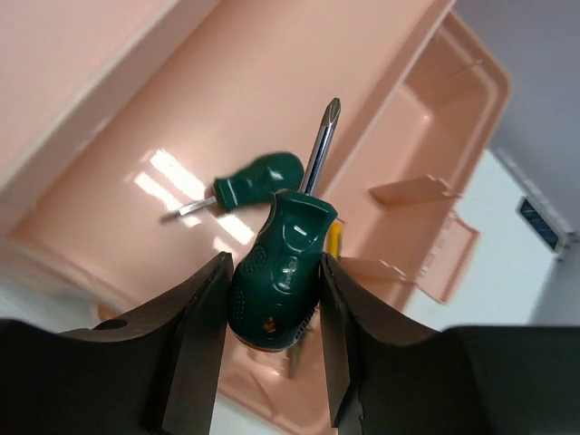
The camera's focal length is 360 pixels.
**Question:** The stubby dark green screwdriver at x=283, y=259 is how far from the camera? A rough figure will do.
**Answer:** About 130 mm

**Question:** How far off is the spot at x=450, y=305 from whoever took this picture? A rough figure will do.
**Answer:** About 478 mm

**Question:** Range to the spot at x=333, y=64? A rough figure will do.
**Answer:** About 279 mm

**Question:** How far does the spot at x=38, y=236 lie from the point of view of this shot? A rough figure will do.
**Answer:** About 198 mm

